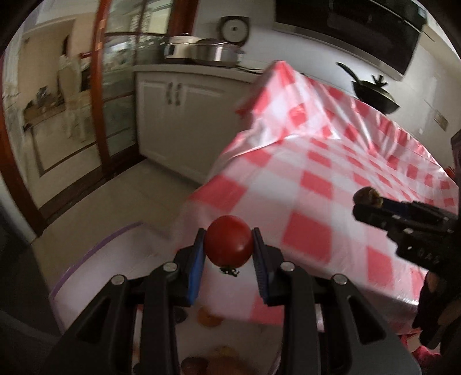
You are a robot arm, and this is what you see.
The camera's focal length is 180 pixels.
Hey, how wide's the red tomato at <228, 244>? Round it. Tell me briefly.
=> Just about 0.03 m.
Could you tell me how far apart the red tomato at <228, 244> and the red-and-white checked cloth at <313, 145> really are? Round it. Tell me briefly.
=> About 0.38 m apart.
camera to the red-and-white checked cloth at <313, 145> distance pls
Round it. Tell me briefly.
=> Depth: 0.39 m.
